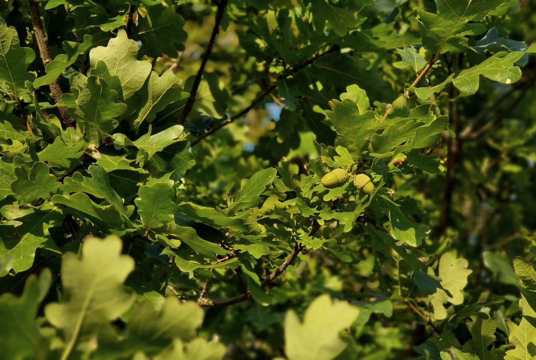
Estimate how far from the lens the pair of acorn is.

It's 27.3 inches away.

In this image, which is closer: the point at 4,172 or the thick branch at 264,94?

The closer one is the point at 4,172.

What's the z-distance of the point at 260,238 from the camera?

It's 28.1 inches away.

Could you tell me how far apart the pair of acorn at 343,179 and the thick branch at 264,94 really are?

About 10.5 inches.

